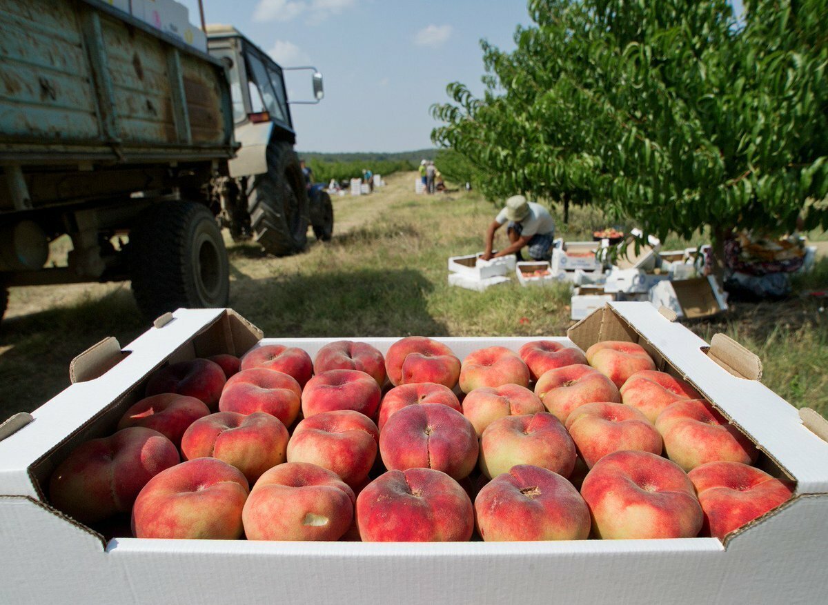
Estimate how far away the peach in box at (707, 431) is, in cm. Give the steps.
Edges: (678, 401), (752, 465)
Physical size ≈ 7.3 cm
Size in the image = √((752 − 678)² + (465 − 401)²) = 98 px
Focal length ≈ 600 px
Distance = focal length × physical size ÷ size in the image = 600 × 7.3 ÷ 98 = 44.7 cm
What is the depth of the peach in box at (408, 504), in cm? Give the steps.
Edges: (355, 504), (473, 505)
Physical size ≈ 7.3 cm
Size in the image = √((473 − 355)² + (505 − 504)²) = 118 px
Distance = focal length × physical size ÷ size in the image = 600 × 7.3 ÷ 118 = 37.1 cm
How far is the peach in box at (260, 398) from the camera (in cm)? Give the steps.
Edges: (224, 386), (301, 405)
Physical size ≈ 6.9 cm
Size in the image = √((301 − 224)² + (405 − 386)²) = 79 px
Distance = focal length × physical size ÷ size in the image = 600 × 6.9 ÷ 79 = 52.4 cm
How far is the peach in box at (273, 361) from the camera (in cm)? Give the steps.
Edges: (244, 355), (312, 374)
Physical size ≈ 6.9 cm
Size in the image = √((312 − 244)² + (374 − 355)²) = 71 px
Distance = focal length × physical size ÷ size in the image = 600 × 6.9 ÷ 71 = 58.3 cm
